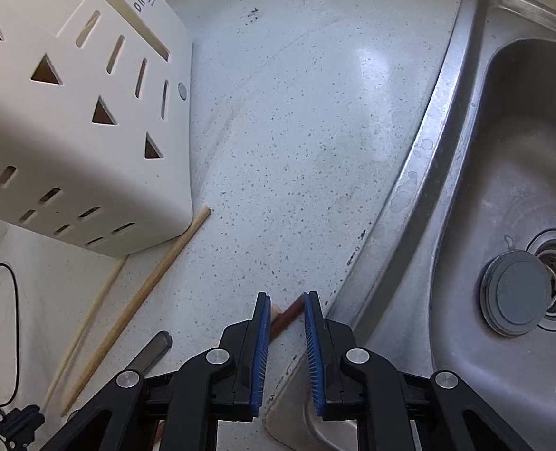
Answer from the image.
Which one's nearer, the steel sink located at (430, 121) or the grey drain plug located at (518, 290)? The nearer to the camera, of the steel sink located at (430, 121) and the grey drain plug located at (518, 290), is the steel sink.
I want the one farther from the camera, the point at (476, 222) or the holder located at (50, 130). Measured from the camera, the farther of the point at (476, 222) and the holder located at (50, 130) is the point at (476, 222).
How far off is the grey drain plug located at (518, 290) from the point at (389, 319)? A string stretched from the point at (389, 319) to the grey drain plug located at (518, 290) would measure 19.0 centimeters.
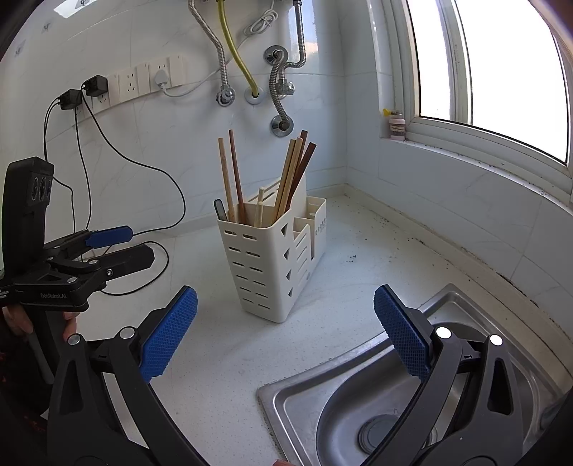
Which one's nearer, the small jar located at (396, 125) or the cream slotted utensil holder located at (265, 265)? The nearer to the camera, of the small jar located at (396, 125) and the cream slotted utensil holder located at (265, 265), is the cream slotted utensil holder.
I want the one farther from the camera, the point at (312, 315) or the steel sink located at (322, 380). Measured from the camera, the farther of the point at (312, 315) and the steel sink located at (322, 380) is the point at (312, 315).
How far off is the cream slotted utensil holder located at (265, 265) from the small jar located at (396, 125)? A string stretched from the small jar located at (396, 125) to the cream slotted utensil holder located at (265, 265) would measure 48.8 centimeters.
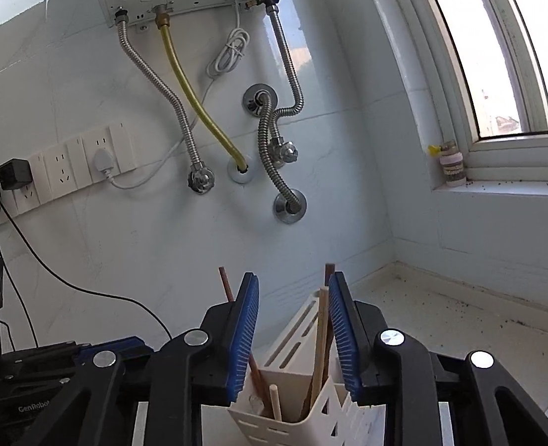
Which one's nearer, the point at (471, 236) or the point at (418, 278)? The nearer to the camera, of the point at (471, 236) and the point at (418, 278), is the point at (471, 236).
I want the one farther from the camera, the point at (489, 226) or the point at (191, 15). Measured from the camera, the farther of the point at (489, 226) and the point at (191, 15) is the point at (191, 15).
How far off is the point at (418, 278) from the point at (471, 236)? A string stretched from the point at (471, 236) to the point at (418, 278) would measure 18.9 centimeters.
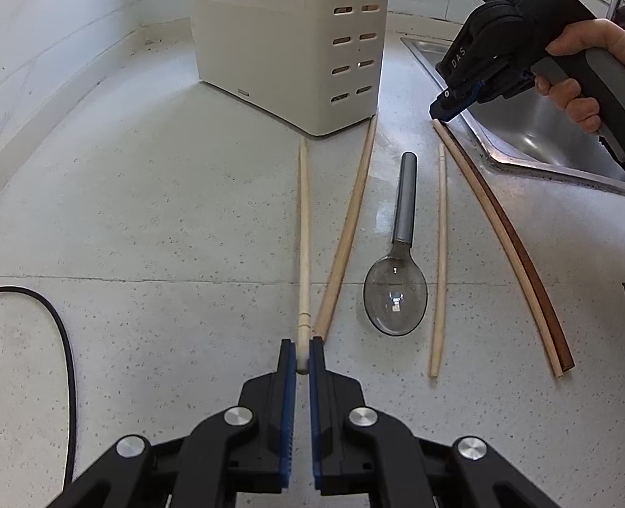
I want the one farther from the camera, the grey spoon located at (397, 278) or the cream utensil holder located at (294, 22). Measured from the camera, the farther of the grey spoon located at (397, 278) and the cream utensil holder located at (294, 22) is the cream utensil holder.
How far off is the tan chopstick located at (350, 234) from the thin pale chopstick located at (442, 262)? A string stretched from the thin pale chopstick located at (442, 262) to the tan chopstick located at (350, 234) would measure 5.6 centimeters.
